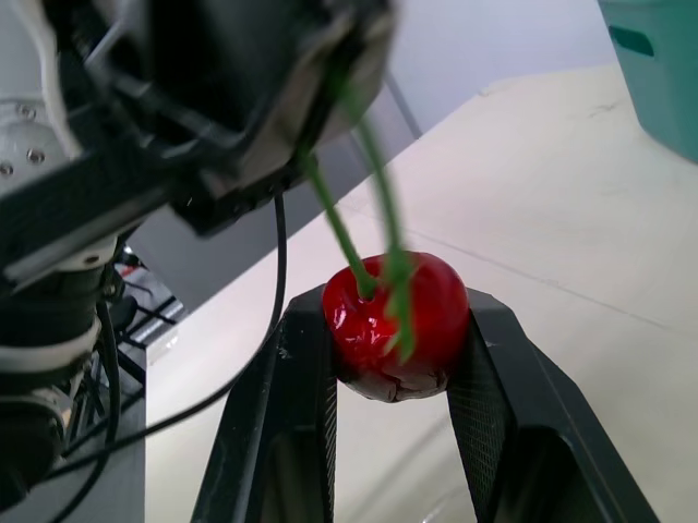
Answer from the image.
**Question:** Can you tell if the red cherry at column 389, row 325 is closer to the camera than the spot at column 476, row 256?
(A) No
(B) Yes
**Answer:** (B) Yes

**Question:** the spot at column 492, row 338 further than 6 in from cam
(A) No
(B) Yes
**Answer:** (A) No

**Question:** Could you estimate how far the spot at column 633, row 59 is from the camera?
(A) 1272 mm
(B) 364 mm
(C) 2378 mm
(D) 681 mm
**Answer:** (B) 364 mm

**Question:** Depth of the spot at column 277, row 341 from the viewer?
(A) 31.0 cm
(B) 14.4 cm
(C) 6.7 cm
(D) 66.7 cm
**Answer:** (C) 6.7 cm

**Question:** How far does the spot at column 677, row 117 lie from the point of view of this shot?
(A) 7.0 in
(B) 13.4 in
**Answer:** (B) 13.4 in

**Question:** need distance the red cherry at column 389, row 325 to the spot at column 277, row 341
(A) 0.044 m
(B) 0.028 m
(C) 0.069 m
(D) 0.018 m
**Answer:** (D) 0.018 m

